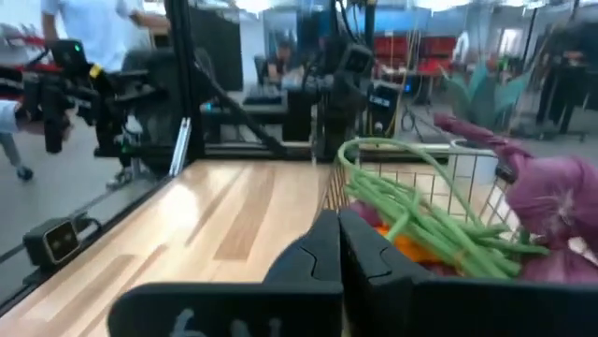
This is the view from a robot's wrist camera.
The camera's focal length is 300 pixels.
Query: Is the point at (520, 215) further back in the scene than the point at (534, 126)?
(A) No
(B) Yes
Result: (A)
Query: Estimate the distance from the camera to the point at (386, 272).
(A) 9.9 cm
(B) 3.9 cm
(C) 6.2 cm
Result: (C)
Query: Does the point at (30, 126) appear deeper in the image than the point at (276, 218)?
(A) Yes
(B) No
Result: (A)
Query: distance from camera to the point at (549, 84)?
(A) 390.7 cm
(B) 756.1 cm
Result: (A)
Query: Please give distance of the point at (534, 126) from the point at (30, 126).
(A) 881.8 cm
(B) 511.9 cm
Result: (B)
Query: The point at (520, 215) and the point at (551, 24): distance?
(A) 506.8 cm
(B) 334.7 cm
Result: (A)
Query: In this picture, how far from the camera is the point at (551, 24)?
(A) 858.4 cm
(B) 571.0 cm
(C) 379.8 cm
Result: (C)
